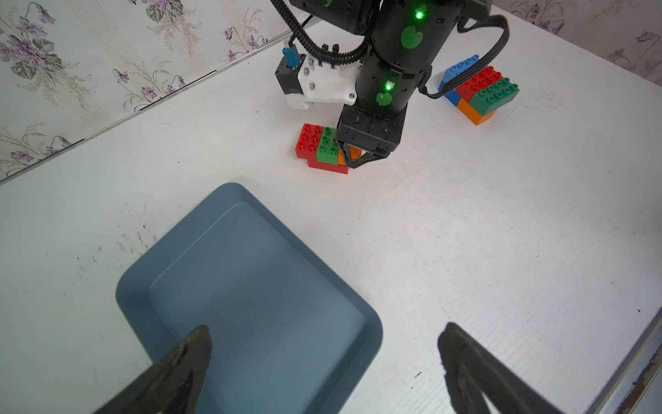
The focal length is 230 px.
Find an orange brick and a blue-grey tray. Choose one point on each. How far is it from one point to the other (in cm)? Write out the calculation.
Orange brick: pixel (472, 114), depth: about 38.3 cm
Blue-grey tray: pixel (231, 275), depth: about 30.6 cm
Difference across the image: about 43.0 cm
Depth difference = 38.3 - 30.6 = 7.7 cm
Total distance = sqrt(difference across the image^2 + depth difference^2) = sqrt(43.0^2 + 7.7^2) = 43.7 cm
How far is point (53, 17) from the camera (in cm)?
34.5
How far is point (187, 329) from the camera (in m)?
0.283
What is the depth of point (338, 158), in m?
0.333
